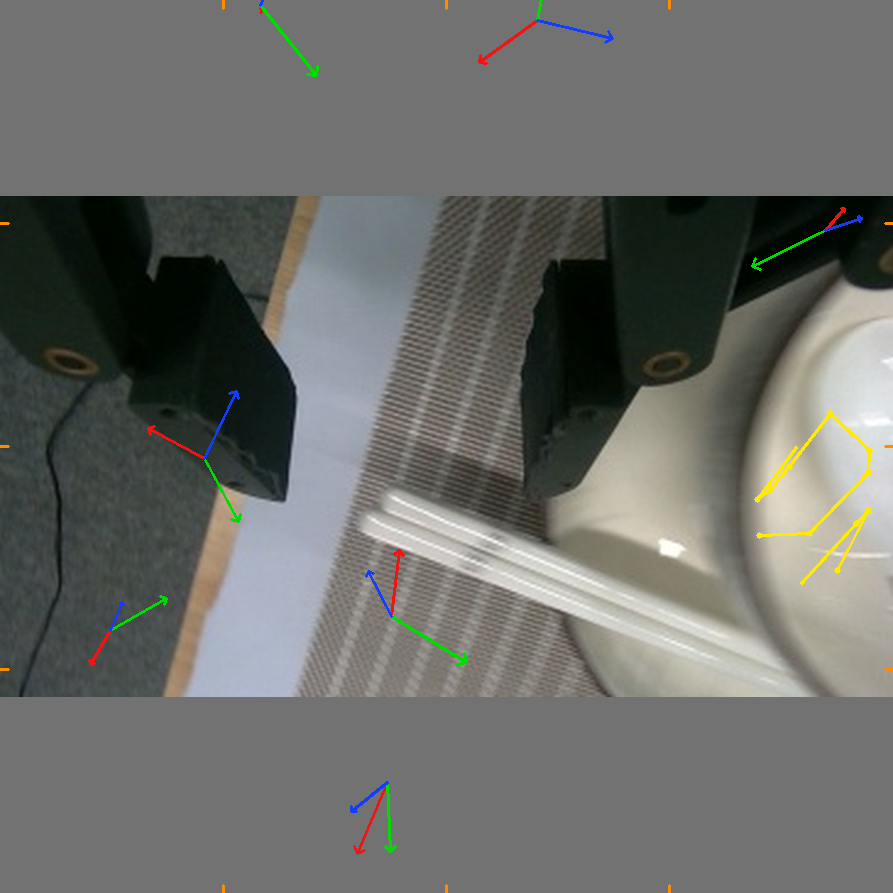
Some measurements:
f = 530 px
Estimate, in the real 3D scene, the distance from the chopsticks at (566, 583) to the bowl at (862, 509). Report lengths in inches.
~4 inches.
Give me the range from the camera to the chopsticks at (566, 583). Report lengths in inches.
~5 inches.
